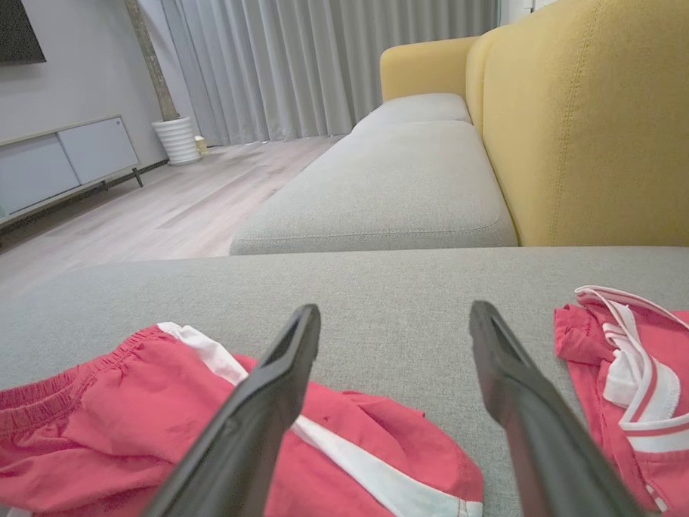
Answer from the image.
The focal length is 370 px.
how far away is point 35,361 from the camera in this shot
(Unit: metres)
0.40 m
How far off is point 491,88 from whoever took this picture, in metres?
1.20 m
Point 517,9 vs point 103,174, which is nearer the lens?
Point 517,9
